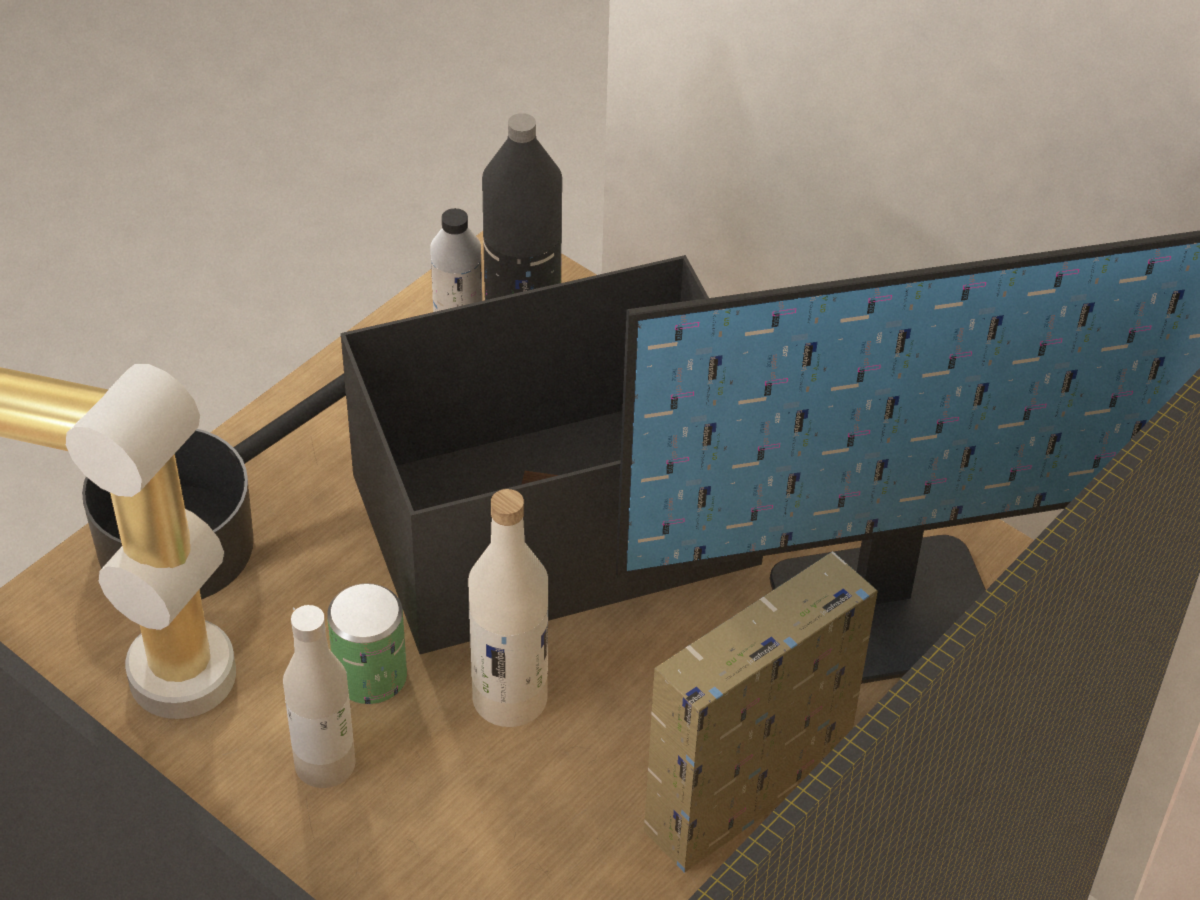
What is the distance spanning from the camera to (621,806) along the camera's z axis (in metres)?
2.211

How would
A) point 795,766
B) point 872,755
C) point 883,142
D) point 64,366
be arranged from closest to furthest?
point 872,755
point 795,766
point 883,142
point 64,366

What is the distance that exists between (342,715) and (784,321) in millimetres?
566

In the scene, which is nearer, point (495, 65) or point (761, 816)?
point (761, 816)

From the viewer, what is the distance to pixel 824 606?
204.7 centimetres

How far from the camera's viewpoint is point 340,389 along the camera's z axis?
2.422 metres

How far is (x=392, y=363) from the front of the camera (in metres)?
2.383

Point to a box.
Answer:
[754, 708]

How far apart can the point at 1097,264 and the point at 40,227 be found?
2.450m

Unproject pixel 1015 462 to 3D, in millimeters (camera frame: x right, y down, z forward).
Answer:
(409, 12, 2232)

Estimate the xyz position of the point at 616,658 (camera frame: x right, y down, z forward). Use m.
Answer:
(0.017, 0.215, 2.332)

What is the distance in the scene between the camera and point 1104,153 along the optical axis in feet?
7.732

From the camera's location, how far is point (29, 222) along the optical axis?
4023mm

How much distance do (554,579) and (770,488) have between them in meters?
0.268

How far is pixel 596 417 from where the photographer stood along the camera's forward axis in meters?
2.556

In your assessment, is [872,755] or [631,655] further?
[631,655]

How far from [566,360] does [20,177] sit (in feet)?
6.436

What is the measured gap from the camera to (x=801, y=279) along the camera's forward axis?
2.804 m

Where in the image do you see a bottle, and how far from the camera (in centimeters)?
[521,214], 246.1 centimeters
